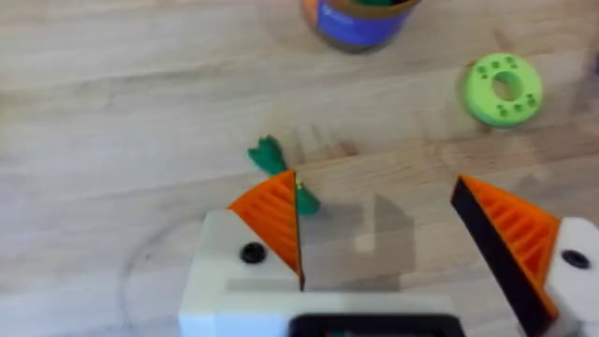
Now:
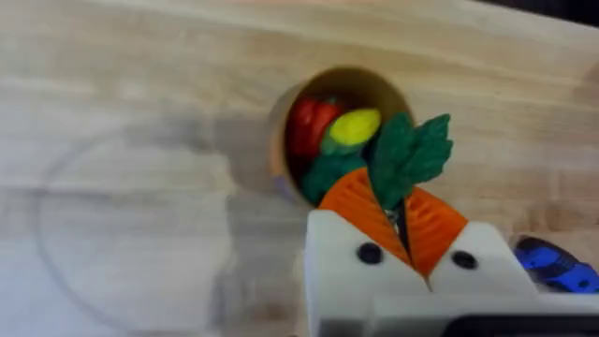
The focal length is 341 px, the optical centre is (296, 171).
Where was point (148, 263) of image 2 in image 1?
[227, 120]
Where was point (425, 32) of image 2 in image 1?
out of view
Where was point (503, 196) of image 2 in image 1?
[568, 14]
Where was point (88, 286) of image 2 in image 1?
[182, 144]
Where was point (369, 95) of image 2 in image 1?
out of view
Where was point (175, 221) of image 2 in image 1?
[243, 82]
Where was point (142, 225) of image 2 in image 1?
[216, 89]
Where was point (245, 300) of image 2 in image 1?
[319, 143]
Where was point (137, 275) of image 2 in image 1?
[219, 130]
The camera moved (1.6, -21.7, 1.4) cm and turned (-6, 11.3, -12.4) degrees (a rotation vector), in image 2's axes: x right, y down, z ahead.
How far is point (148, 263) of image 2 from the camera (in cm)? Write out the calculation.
In image 1: (227, 120)
Lens distortion: small
With the camera's turn undone = (227, 120) rotated by (6, -11.3, 12.4) degrees = (169, 56)
Disparity in y = 56 - 263 = -207 px
Pixels from centre = 56 - 171 = -115 px
Depth = (focal length * move down - pixels from centre * move ahead) / disparity = (341 * (-21.7) - (-115) * 1.4) / (-207) = (-7399.7 - (-161)) / (-207) = -7238.7 / (-207) = 35.0 cm
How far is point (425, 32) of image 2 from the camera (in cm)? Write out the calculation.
In image 1: out of view, so can't triangulate
Depth by eye ≈ 45.1 cm
